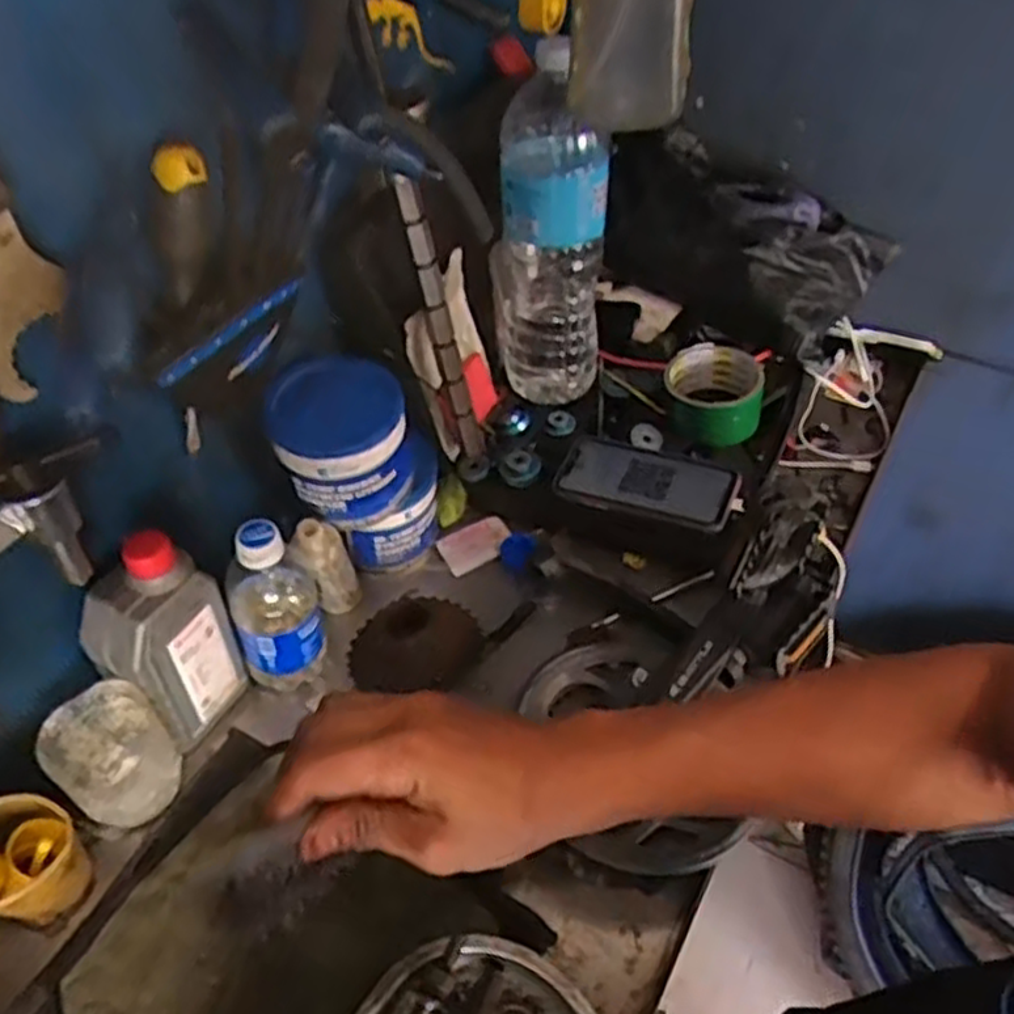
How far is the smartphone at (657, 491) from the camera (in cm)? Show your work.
Opposite edges: (558, 469), (732, 509)
Physical span across the line of sight ≈ 15.4 cm
Span in pixels = √((732 − 558)² + (509 − 469)²) = 179 px
Focal length ≈ 870 px
Depth = focal length × physical span ÷ span in pixels = 870 × 15.4 ÷ 179 = 74.8 cm
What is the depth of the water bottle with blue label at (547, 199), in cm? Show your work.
Opposite edges: (561, 35), (540, 406)
Physical span across the line of sight ≈ 32.2 cm
Span in pixels = √((561 − 540)² + (406 − 35)²) = 372 px
Depth = focal length × physical span ÷ span in pixels = 870 × 32.2 ÷ 372 = 75.3 cm
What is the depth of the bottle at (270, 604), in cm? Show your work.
Opposite edges: (248, 520), (299, 685)
Physical span across the line of sight ≈ 12.9 cm
Span in pixels = √((299 − 248)² + (685 − 520)²) = 173 px
Depth = focal length × physical span ÷ span in pixels = 870 × 12.9 ÷ 173 = 64.9 cm
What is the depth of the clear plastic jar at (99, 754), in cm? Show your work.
Opposite edges: (72, 697), (150, 820)
Physical span across the line of sight ≈ 9.9 cm
Span in pixels = √((150 − 72)² + (820 − 697)²) = 146 px
Depth = focal length × physical span ÷ span in pixels = 870 × 9.9 ÷ 146 = 59.0 cm
